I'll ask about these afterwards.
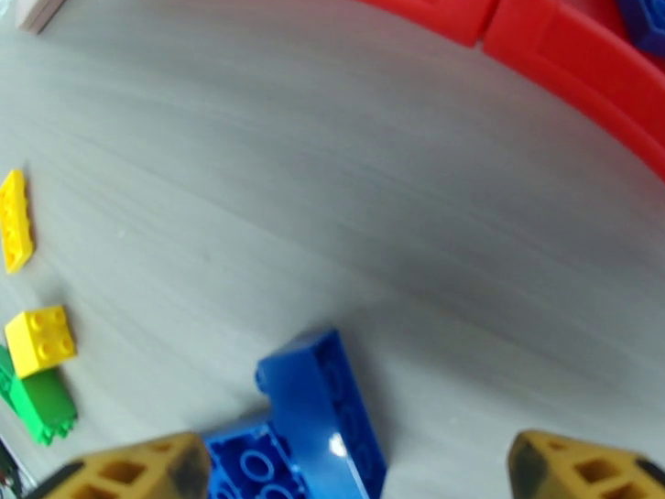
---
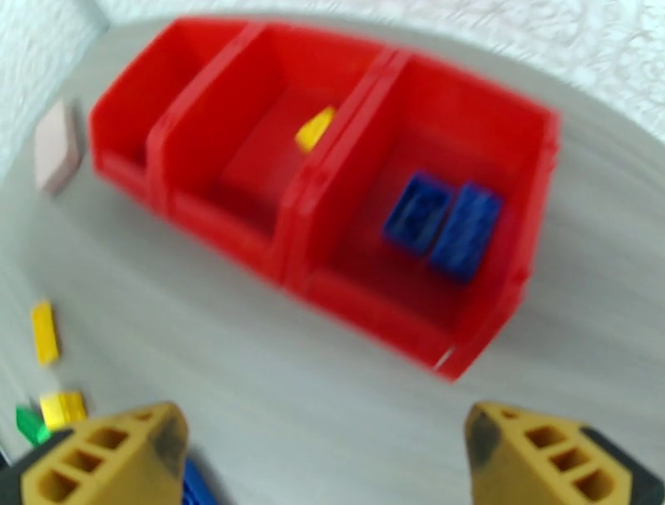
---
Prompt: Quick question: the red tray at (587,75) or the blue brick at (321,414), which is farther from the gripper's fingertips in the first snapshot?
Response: red tray

